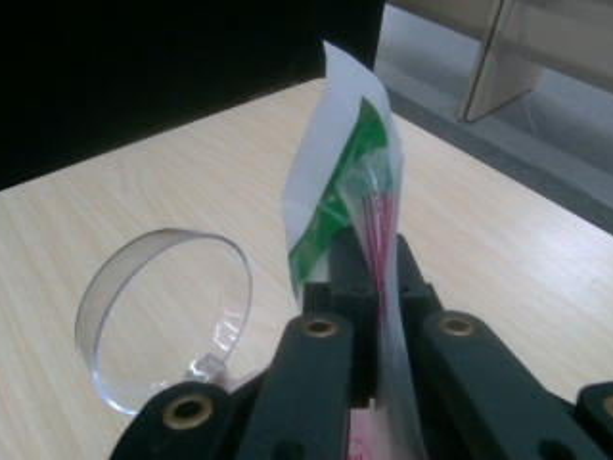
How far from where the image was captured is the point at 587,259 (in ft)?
1.306

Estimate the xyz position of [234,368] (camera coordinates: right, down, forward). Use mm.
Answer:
(-54, 104, 315)

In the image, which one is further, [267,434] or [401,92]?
[401,92]

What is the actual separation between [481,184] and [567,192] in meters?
1.237

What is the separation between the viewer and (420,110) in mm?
1822

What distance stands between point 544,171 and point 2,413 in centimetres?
171.2

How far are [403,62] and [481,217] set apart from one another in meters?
1.937

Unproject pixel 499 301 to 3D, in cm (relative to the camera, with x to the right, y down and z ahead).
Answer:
(17.1, 6.4, 36.1)

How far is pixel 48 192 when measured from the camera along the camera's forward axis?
0.443 meters

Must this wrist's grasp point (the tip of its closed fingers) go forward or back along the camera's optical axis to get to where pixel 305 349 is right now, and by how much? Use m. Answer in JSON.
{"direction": "back", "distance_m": 0.047}

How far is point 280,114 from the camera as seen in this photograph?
1.847 ft

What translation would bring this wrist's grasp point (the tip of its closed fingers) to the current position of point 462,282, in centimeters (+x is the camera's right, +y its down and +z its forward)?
(12.9, 4.2, 26.3)

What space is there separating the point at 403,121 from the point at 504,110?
60.50 inches

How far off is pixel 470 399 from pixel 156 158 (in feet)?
1.603

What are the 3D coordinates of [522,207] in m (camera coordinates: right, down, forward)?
(0.238, -0.024, 0.449)

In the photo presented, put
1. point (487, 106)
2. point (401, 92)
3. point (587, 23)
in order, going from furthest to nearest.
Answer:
point (401, 92) → point (487, 106) → point (587, 23)

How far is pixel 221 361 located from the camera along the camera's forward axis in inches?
8.05

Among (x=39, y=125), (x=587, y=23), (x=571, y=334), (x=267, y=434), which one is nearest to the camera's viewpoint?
(x=267, y=434)

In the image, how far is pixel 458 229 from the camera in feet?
1.386

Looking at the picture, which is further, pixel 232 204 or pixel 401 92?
pixel 401 92

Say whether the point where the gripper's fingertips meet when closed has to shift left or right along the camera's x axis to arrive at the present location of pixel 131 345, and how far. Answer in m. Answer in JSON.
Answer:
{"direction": "left", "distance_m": 0.148}

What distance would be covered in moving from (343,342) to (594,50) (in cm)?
167.1

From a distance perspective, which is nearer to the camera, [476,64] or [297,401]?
[297,401]

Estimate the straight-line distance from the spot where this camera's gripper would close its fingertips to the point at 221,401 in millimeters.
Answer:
62

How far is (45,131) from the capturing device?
0.721 meters

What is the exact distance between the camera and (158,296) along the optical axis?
357 millimetres

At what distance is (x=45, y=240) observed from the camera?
0.398 meters
